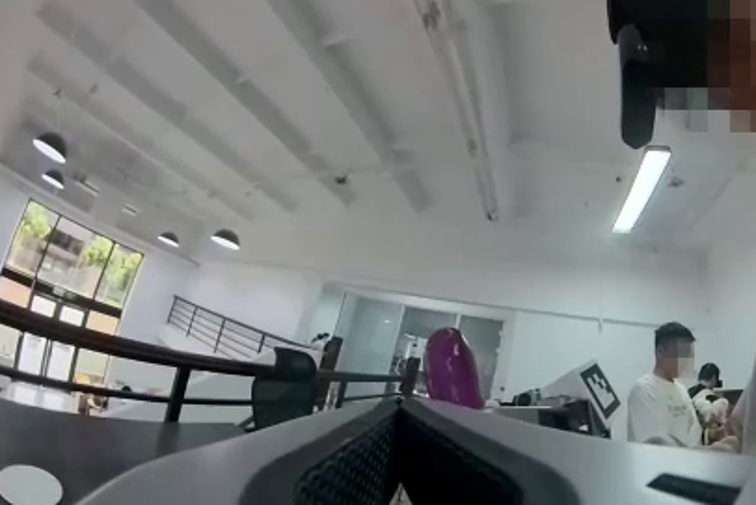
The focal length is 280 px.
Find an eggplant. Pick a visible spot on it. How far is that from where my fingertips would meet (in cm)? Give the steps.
Where the fingertips would meet: pixel (421, 393), depth ≈ 11.0 cm
Eggplant: pixel (455, 366), depth ≈ 21.9 cm
Ahead = object depth − fingertip depth = 21.9 − 11.0 = 10.9 cm
Right of the fingertips ≈ 3.5 cm
Down from the fingertips ≈ 3.0 cm
Distance = √(ahead² + right² + down²) = √(10.9² + 3.5² + 3.0²) = 11.8 cm
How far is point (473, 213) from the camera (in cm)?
433.8
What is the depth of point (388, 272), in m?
4.80
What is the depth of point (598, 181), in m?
2.85
